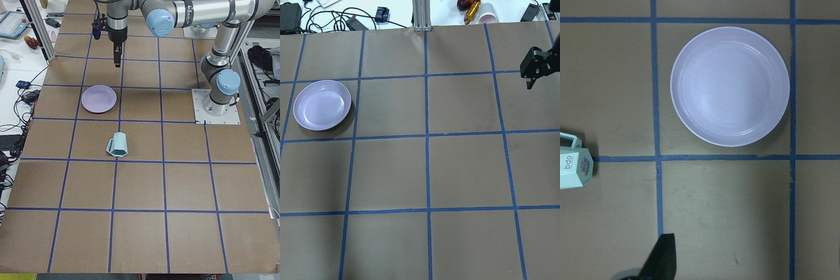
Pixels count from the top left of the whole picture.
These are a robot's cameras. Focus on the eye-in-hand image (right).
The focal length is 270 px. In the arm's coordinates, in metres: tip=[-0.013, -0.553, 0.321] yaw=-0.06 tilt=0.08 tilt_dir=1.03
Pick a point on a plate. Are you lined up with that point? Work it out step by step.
Plate: pixel (730, 87)
Spot straight below the gripper: (737, 165)
Gap right in the picture ≈ -0.010 m
Gap up in the picture ≈ 0.139 m
Picture right, in the arm's axes = (cos(yaw), sin(yaw)) = (cos(-0.06), sin(-0.06)) = (0.998, -0.060)
Picture up, in the arm's axes = (-sin(yaw), cos(yaw)) = (0.060, 0.998)
Move = gap right × picture right + gap up × picture up = -0.010 × (0.998, -0.060) + 0.139 × (0.060, 0.998) = (-0.002, 0.139) m
Target = tip + move = (-0.013, -0.553) + (-0.002, 0.139) = (-0.015, -0.414) m
Length of the move = √((-0.002)² + 0.139²) = 0.139 m
Lined up (within 0.02 m)? 0.139 ≥ 0.02, so no
